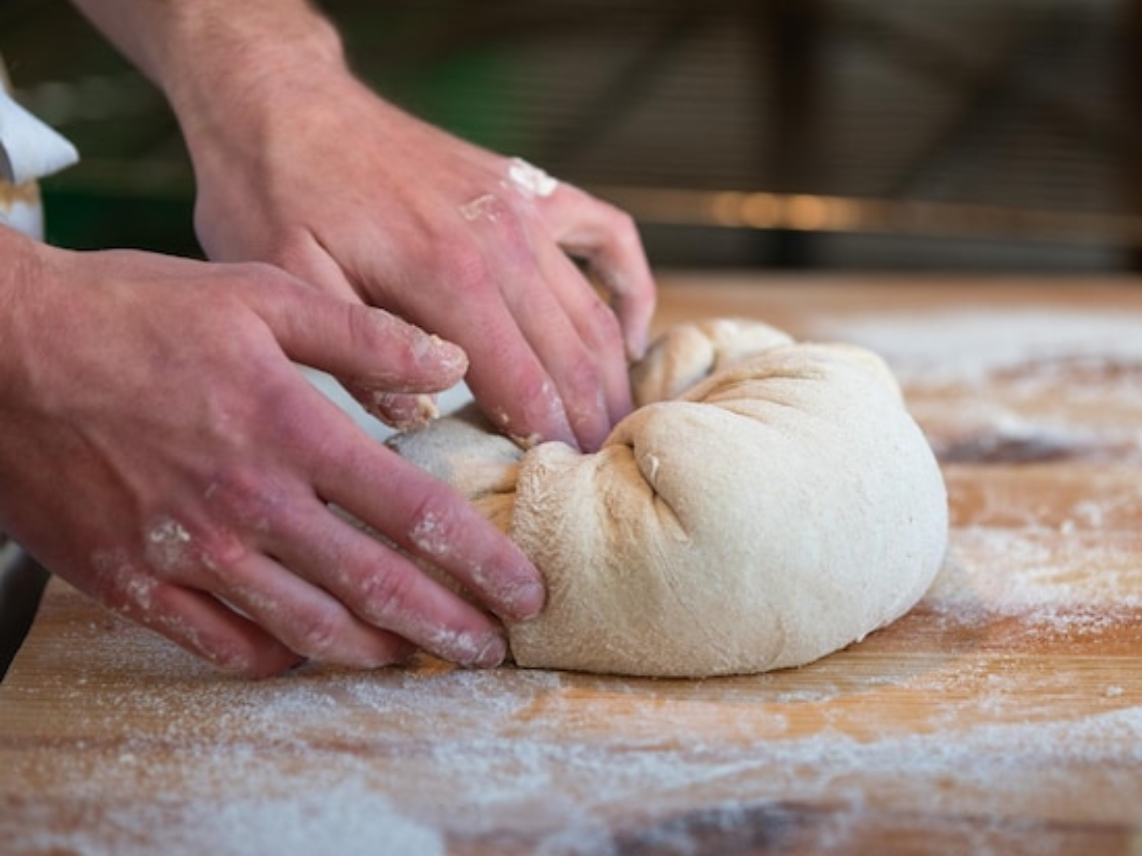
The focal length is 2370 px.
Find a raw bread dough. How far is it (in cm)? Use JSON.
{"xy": [716, 510], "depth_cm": 85.8}
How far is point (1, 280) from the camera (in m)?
0.83
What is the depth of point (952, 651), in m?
0.91
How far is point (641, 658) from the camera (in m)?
0.87
